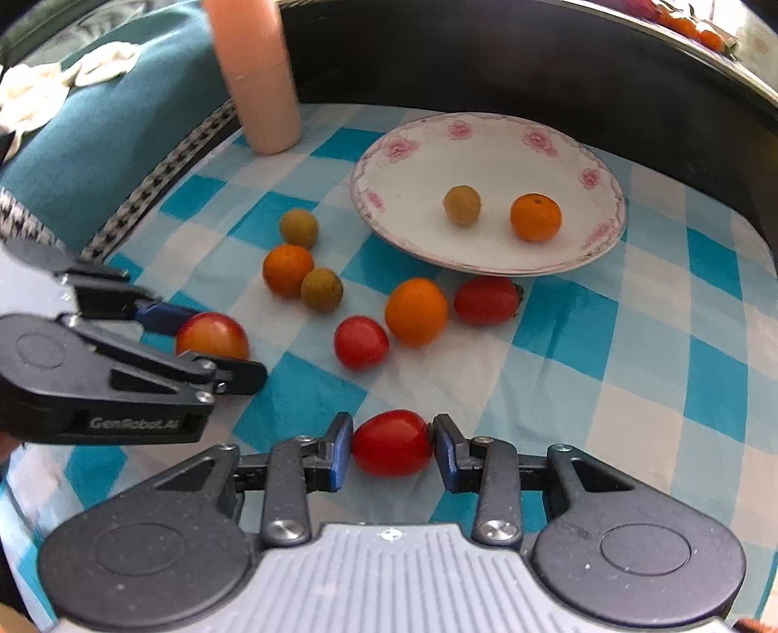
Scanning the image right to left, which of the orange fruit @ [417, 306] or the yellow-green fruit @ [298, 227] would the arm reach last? The yellow-green fruit
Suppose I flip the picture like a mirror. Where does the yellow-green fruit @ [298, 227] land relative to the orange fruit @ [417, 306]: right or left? Right
